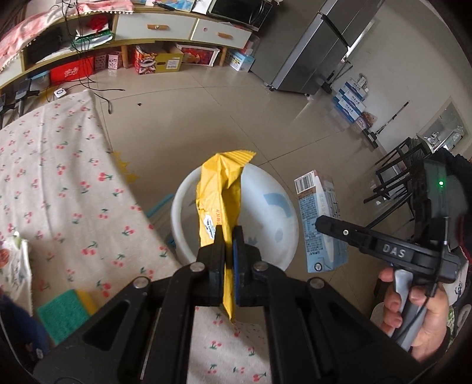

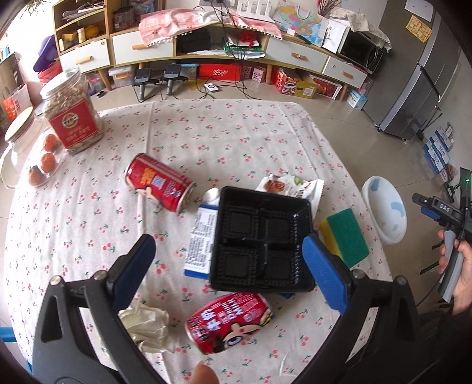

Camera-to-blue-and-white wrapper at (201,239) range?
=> 202 millimeters
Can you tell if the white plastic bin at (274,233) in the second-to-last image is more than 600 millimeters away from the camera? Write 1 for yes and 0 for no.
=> 0
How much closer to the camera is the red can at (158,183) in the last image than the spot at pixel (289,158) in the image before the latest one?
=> 685 millimeters
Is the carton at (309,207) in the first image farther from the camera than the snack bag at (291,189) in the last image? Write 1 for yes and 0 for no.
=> 0
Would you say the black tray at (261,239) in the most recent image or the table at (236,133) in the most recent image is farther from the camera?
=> the table
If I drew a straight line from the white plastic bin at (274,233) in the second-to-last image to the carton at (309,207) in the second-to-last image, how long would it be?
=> 127 millimeters
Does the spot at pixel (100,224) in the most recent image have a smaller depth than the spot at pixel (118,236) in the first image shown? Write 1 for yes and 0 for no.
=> 0
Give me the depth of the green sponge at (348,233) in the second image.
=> 219 millimeters
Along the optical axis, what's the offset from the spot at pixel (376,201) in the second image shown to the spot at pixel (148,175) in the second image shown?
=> -211 millimeters
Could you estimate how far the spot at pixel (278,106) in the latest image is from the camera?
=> 403 millimeters
